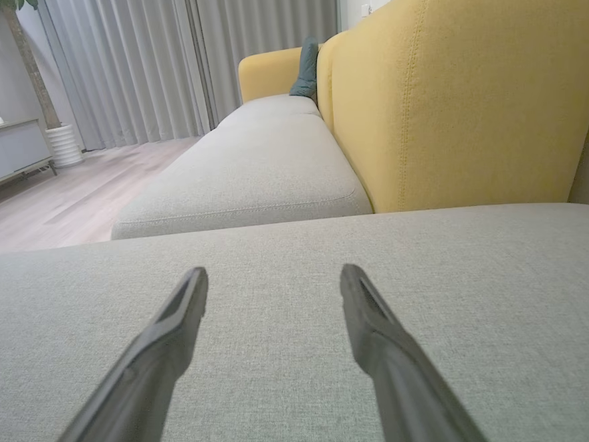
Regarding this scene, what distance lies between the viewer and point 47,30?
3309 millimetres

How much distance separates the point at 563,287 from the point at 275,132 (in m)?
1.009

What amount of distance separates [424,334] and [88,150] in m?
4.519

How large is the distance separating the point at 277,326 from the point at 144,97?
4025mm

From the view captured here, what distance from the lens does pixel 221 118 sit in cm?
374.2

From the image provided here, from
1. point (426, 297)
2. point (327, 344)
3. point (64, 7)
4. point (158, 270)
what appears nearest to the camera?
point (327, 344)

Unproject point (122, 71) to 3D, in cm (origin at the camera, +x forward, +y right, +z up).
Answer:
(353.0, -185.1, 160.7)

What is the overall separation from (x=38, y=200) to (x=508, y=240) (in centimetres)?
267.6

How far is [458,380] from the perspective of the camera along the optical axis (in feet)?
0.693

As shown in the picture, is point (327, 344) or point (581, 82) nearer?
point (327, 344)

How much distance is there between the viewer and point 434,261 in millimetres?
332

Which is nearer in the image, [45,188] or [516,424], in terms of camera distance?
[516,424]

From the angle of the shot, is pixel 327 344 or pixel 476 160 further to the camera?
pixel 476 160

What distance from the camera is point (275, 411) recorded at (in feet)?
0.655

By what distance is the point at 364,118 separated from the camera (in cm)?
75.1

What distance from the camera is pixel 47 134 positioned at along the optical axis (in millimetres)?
2889

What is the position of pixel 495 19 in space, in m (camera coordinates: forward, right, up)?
(0.475, 0.269, 0.269)

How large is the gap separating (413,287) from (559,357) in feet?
0.361

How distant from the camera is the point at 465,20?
1.573 ft

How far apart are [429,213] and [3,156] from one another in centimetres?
300.7

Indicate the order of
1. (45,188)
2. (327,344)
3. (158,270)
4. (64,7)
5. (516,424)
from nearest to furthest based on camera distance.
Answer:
(516,424), (327,344), (158,270), (45,188), (64,7)

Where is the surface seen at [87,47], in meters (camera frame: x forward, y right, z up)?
(3.413, -2.178, 1.833)

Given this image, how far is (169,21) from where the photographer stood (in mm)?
3358
